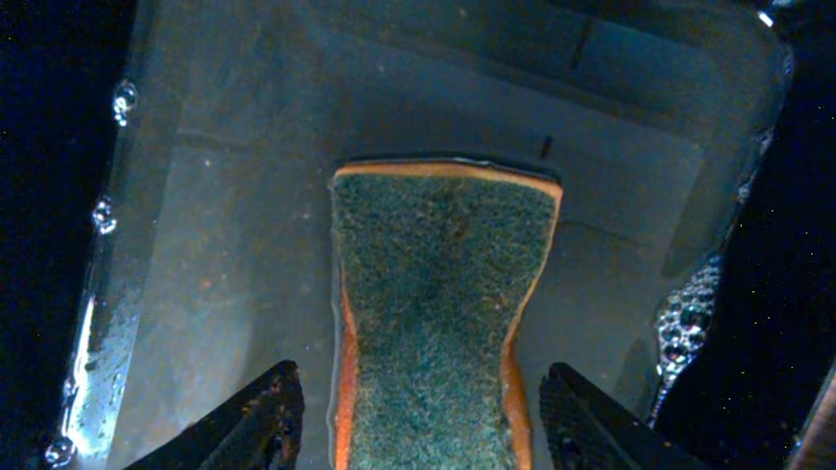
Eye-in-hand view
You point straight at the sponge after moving 1 cm to the right and 3 cm up.
